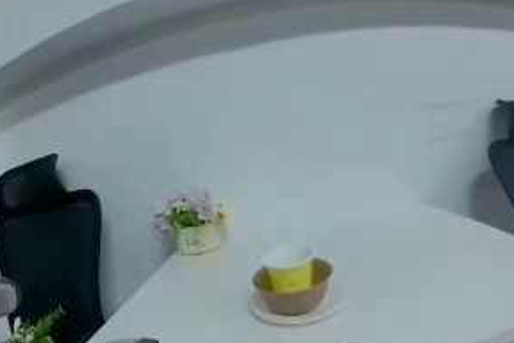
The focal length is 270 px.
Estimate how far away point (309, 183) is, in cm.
79.6
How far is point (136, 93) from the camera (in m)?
0.781
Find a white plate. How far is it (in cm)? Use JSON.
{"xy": [338, 293], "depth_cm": 38.8}
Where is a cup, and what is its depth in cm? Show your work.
Location: (290, 265)
Edges: (266, 269), (311, 269)
Size in pixels = 311 − 266 = 45 px
Actual size ≈ 6.0 cm
Depth = focal length × actual size / size in pixels = 270 × 6.0 / 45 = 36.0 cm
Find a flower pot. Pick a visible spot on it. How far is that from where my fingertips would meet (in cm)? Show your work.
Where the fingertips would meet: pixel (233, 338), depth ≈ 10.7 cm
Flower pot: pixel (198, 240), depth ≈ 72.9 cm
Forward = object depth − fingertip depth = 72.9 − 10.7 = 62.2 cm
Right of the fingertips ≈ -13.3 cm
Down from the fingertips ≈ 2.6 cm
Straight-line distance = √(forward² + right² + down²) = √(62.2² + (-13.3)² + 2.6²) = 63.7 cm
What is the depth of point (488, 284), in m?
0.304
